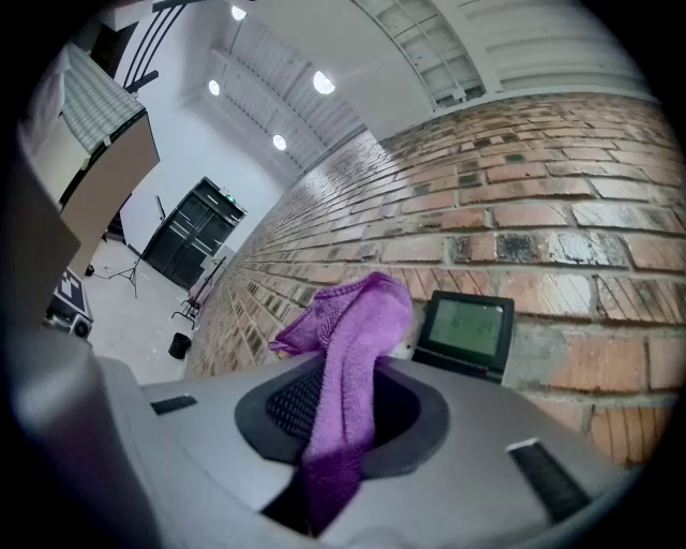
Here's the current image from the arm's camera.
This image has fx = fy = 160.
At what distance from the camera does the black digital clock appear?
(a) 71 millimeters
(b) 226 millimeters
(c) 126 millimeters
c
